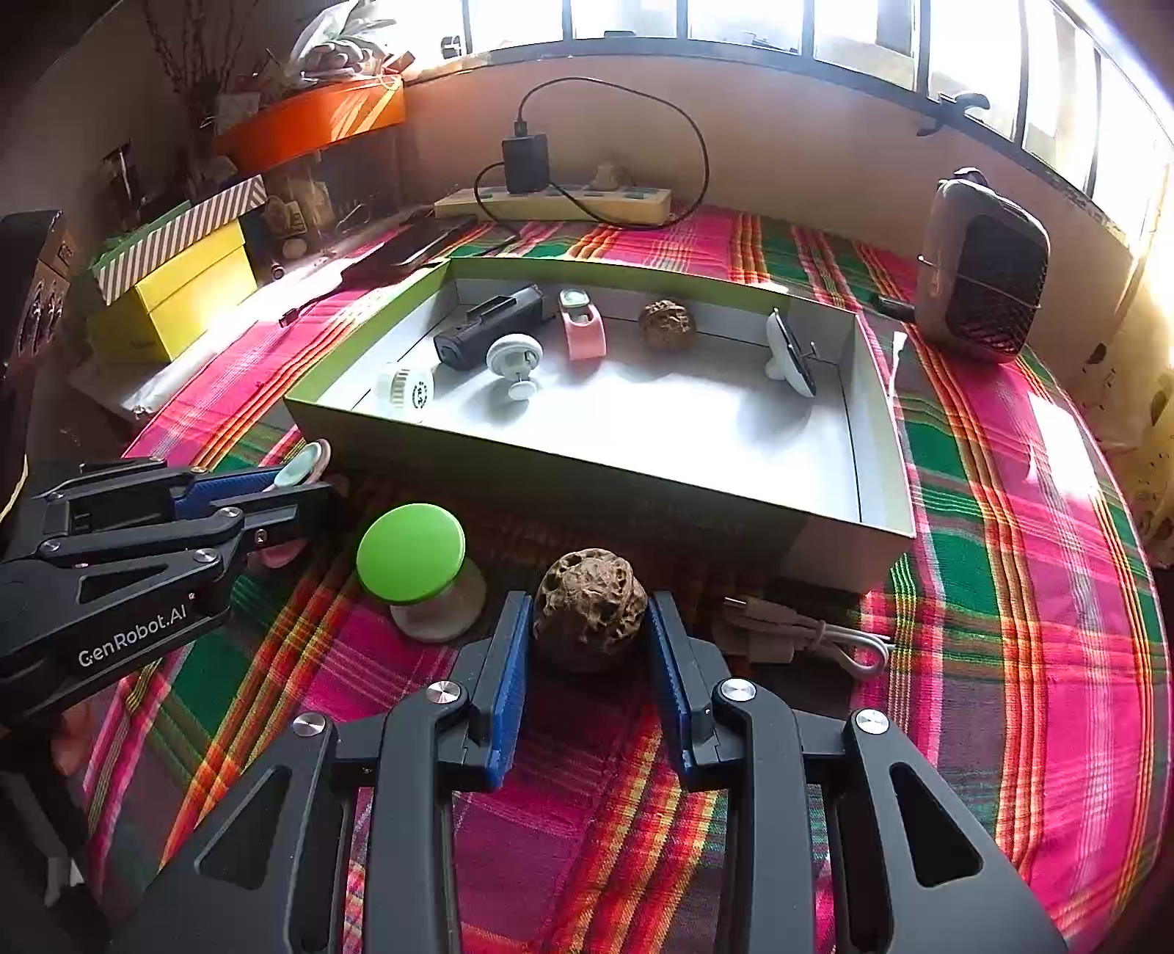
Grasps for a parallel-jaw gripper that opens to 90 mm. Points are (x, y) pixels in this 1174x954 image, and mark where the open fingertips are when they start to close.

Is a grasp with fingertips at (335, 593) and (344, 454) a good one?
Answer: No

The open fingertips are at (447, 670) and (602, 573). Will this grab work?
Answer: No

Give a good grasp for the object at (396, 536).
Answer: [[362, 633], [502, 541]]

